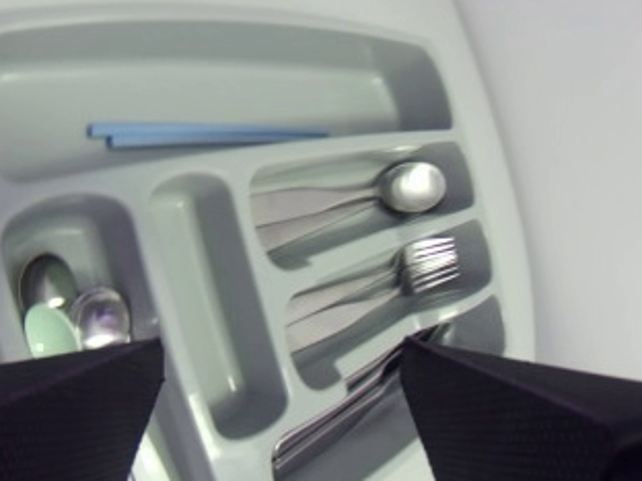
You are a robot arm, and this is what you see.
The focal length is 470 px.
Operator: The surface at <439, 272> is less than 6.3 in from camera, true? (Y/N)
Robot: N
Operator: Camera-to-surface at <599, 233> range? Answer in inches.
Robot: 21.6 in
Operator: Calculate the distance from the surface at <377, 56> to the surface at <153, 233>. Answer in inches.
Robot: 9.9 in
Operator: Which one's further back, the surface at <377, 56> or the surface at <60, 227>?
Robot: the surface at <377, 56>
Operator: How far from the camera would you say the surface at <161, 262> is? Answer in inches.
Robot: 7.4 in
Operator: Guess how far the surface at <202, 449> is from the lens. Answer in inches.
Robot: 7.3 in
